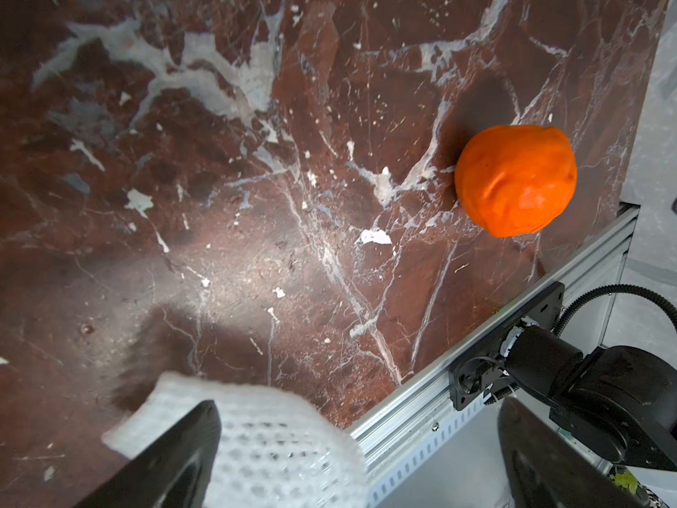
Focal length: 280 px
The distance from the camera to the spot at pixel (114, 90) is 116 millimeters.
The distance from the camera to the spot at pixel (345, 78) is 154 millimeters.
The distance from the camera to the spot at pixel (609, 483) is 58 millimeters.
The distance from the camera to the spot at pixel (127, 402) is 157 millimeters.
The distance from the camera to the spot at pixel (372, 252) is 201 millimeters.
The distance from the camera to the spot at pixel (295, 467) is 154 millimeters.
